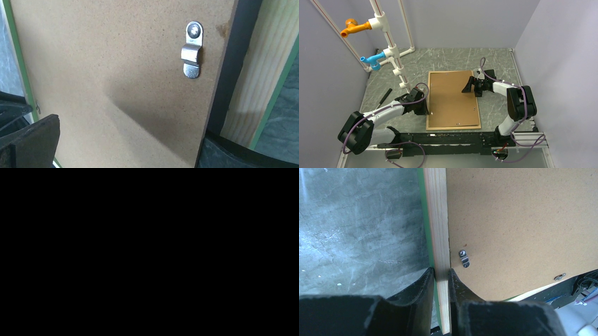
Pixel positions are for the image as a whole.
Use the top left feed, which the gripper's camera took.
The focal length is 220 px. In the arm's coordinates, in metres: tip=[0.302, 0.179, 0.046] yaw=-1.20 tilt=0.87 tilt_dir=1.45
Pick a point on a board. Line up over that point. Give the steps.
Board: pixel (110, 48)
Spot straight below the gripper: (129, 113)
Offset right in the image ≈ -0.019 m
Offset up in the image ≈ 0.043 m
Image right, in the arm's axes = (cos(yaw), sin(yaw)) = (cos(-1.20), sin(-1.20)) = (0.362, -0.932)
Image up, in the arm's axes = (-sin(yaw), cos(yaw)) = (0.932, 0.362)
Move = offset right × image right + offset up × image up = -0.019 × (0.362, -0.932) + 0.043 × (0.932, 0.362) = (0.033, 0.033) m
Target = tip + move = (0.302, 0.179) + (0.033, 0.033) = (0.335, 0.212) m
Length of the move = √(0.033² + 0.033²) = 0.047 m
Lined up to begin with (within 0.02 m)? 0.047 ≥ 0.02, so no
